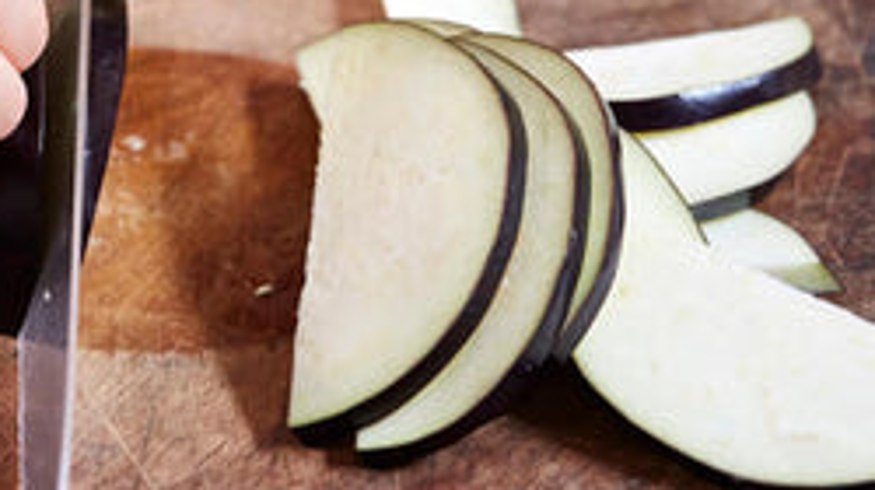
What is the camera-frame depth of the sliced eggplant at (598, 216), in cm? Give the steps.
Opposite edges: (469, 32), (564, 360)
True span parallel to the image plane ≈ 7.3 cm
Span in the image = √((564 - 469)² + (360 - 32)²) = 341 px
Focal length ≈ 3320 px
Depth = focal length · true span / span in the image = 3320 · 7.3 / 341 = 71.1 cm
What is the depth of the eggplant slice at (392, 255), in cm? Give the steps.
Opposite edges: (390, 23), (379, 419)
True span parallel to the image plane ≈ 8.5 cm
Span in the image = √((390 - 379)² + (419 - 23)²) = 396 px
Depth = focal length · true span / span in the image = 3320 · 8.5 / 396 = 71.3 cm
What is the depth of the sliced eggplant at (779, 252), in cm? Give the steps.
Opposite edges: (700, 223), (839, 287)
True span parallel to the image plane ≈ 3.4 cm
Span in the image = √((839 - 700)² + (287 - 223)²) = 153 px
Depth = focal length · true span / span in the image = 3320 · 3.4 / 153 = 73.8 cm
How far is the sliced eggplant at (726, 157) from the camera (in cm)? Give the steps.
Opposite edges: (651, 156), (816, 112)
True span parallel to the image plane ≈ 3.9 cm
Span in the image = √((816 - 651)² + (156 - 112)²) = 171 px
Depth = focal length · true span / span in the image = 3320 · 3.9 / 171 = 75.7 cm
